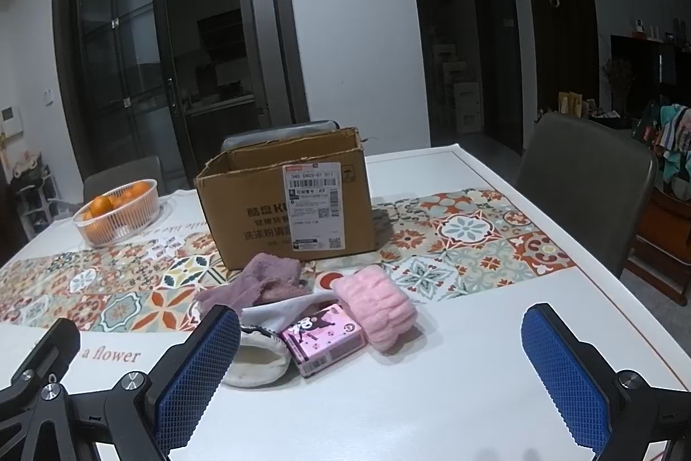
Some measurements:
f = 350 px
**Question:** Suppose the frame were flipped horizontally; would the white fabric pouch then be rightward of the pink fluffy roll?
**Answer:** yes

**Question:** If the image were flipped vertically, which would be further left, the white fabric pouch or the pink fluffy roll?
**Answer:** the white fabric pouch

